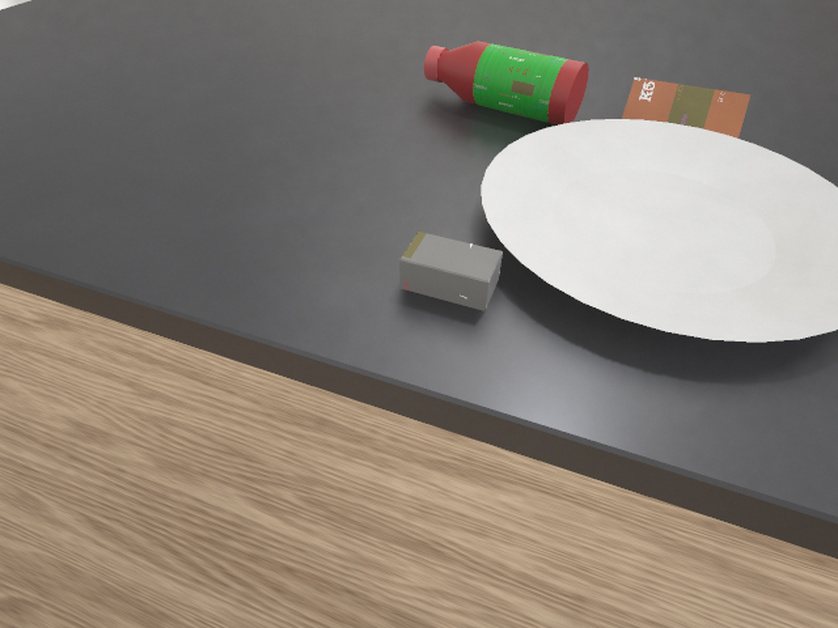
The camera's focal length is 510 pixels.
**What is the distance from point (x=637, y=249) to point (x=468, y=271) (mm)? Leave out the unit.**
122

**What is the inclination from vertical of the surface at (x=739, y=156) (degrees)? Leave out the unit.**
71

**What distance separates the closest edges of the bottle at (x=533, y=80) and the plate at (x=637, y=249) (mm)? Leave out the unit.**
17

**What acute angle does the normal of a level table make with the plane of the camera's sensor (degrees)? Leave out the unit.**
45

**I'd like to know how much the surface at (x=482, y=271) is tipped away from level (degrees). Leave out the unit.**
1

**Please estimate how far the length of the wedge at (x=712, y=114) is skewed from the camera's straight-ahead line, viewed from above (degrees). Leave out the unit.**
67

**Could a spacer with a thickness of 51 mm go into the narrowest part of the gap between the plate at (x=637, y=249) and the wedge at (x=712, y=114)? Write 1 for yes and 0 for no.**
0

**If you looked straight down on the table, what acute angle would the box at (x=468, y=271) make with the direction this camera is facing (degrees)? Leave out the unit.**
69

